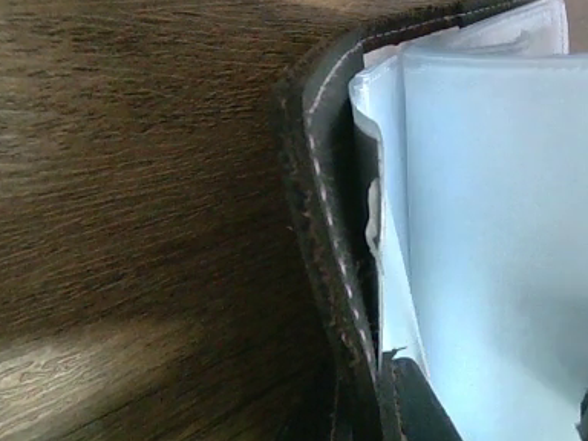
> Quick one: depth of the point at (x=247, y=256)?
approx. 11 centimetres
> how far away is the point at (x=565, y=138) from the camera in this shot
approx. 9 centimetres
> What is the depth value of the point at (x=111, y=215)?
approx. 9 centimetres
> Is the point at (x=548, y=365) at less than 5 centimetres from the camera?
nope
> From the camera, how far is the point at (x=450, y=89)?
approx. 10 centimetres
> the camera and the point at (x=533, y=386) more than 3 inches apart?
yep
